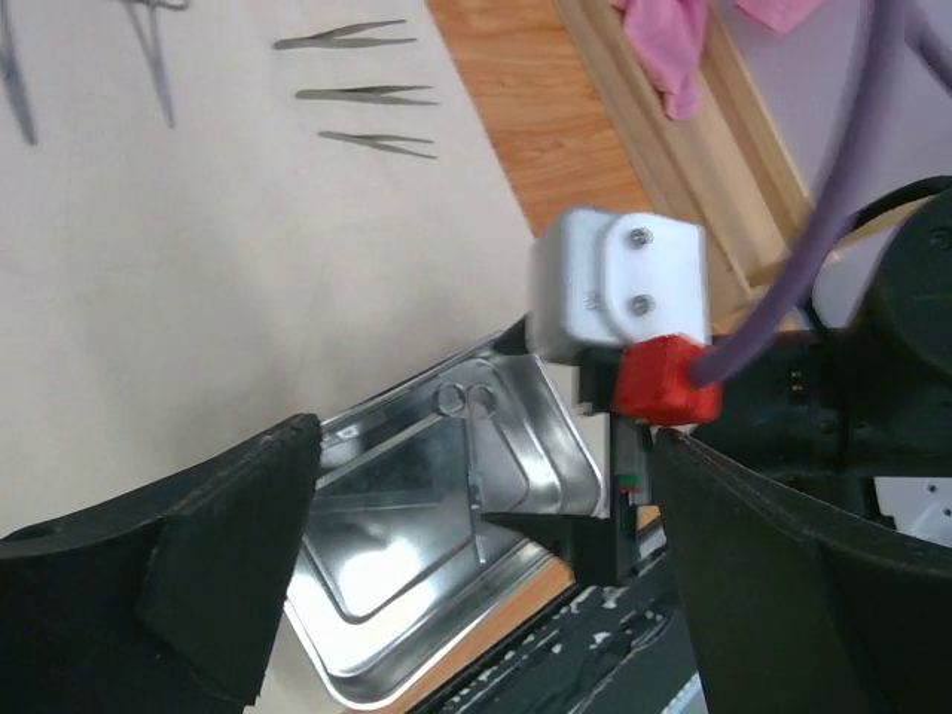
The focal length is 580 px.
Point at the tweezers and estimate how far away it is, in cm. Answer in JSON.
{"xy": [335, 37], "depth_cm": 48.3}
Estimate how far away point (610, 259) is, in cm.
15.4
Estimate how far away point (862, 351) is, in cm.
16.9
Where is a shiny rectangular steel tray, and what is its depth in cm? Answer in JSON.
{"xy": [402, 571], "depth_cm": 39.1}
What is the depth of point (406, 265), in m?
0.458
